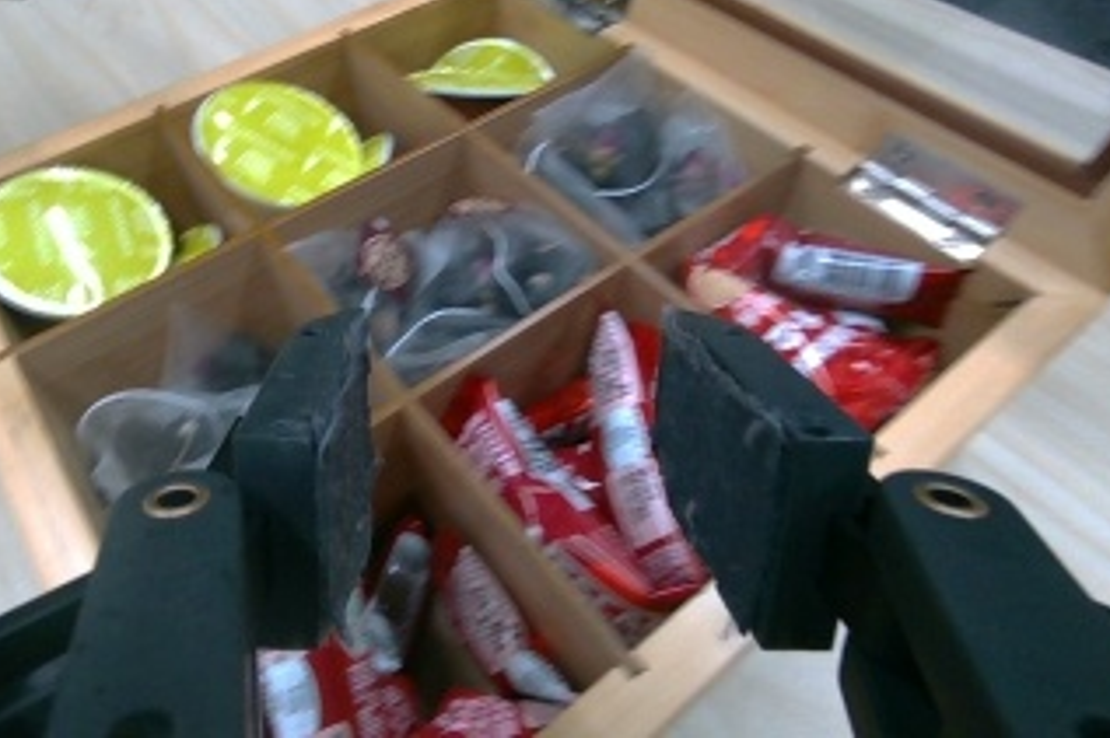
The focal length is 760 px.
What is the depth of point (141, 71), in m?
0.388
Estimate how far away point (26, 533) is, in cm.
15.4
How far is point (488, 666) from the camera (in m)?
0.165
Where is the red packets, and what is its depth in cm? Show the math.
Position in the image: (618, 424)
Edges: (594, 341), (680, 604)
Apparent size = √((680 - 594)² + (604 - 341)²) = 277 px
Physical size ≈ 6.1 cm
Distance from the camera = focal length × physical size / apparent size = 760 × 6.1 / 277 = 16.7 cm
